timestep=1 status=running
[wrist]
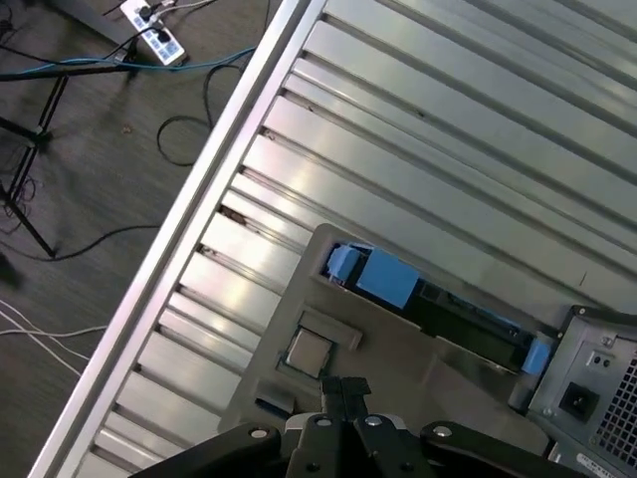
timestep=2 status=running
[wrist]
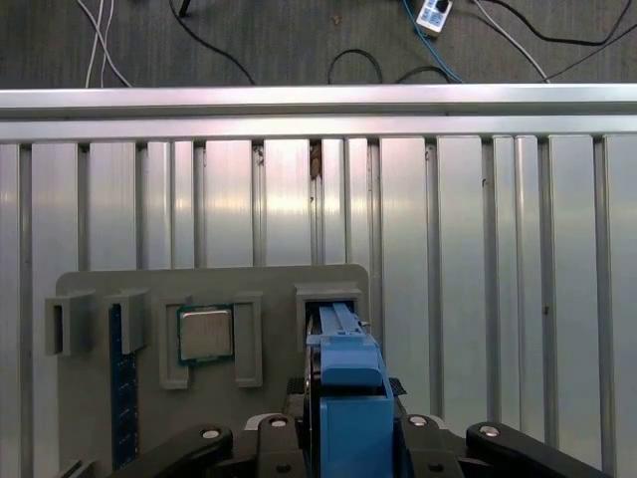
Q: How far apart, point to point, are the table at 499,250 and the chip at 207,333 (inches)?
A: roughly 8.1 in
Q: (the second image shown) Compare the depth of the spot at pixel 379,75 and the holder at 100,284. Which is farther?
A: the spot at pixel 379,75
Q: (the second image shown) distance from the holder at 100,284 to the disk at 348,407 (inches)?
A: roughly 8.3 in
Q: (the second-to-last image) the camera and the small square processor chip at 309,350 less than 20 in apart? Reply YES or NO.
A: YES
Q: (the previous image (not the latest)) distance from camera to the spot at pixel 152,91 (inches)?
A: roughly 47.3 in
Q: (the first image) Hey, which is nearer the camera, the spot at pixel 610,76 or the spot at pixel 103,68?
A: the spot at pixel 610,76
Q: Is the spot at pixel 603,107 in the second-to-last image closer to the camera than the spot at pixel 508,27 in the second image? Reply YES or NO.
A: YES
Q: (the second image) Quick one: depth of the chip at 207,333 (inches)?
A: roughly 9.9 in
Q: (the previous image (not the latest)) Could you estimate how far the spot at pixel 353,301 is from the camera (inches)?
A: roughly 13.4 in
